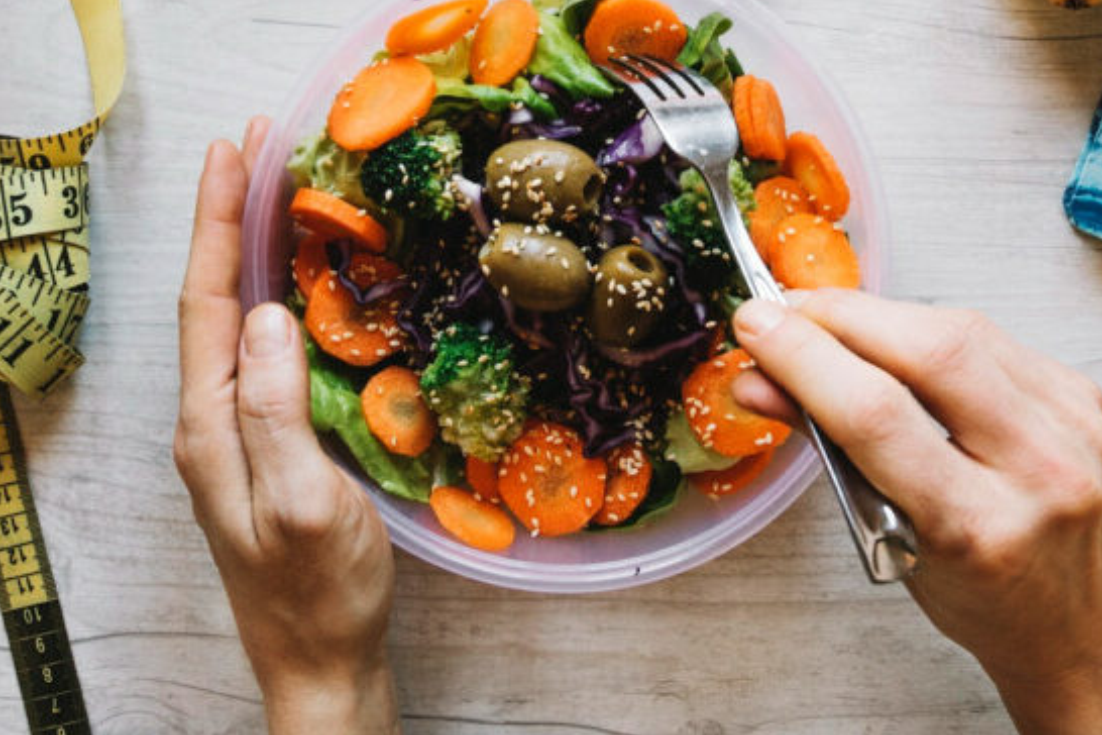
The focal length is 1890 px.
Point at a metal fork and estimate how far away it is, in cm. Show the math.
Pixel: (711, 160)
Edges: (650, 59), (901, 576)
Apparent size = sqrt((901 - 650)**2 + (576 - 59)**2) = 575 px
True size ~ 16.0 cm
Depth = focal length * true size / apparent size = 1890 * 16.0 / 575 = 52.6 cm
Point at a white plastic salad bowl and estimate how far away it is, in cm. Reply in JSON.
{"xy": [763, 57], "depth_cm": 59.0}
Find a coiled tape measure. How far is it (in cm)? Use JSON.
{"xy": [27, 346], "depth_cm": 58.2}
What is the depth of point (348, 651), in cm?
56.5
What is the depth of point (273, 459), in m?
0.542
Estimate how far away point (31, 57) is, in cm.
60.5
